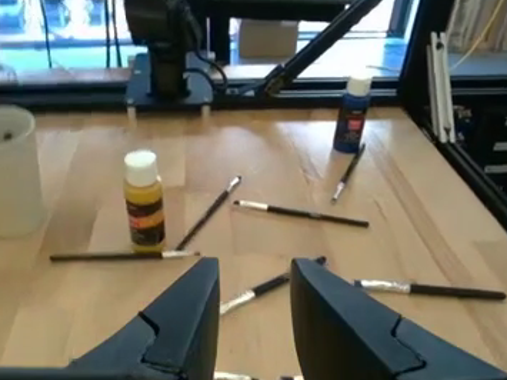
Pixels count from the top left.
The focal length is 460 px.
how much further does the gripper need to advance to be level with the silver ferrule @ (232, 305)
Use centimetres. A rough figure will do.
24 centimetres
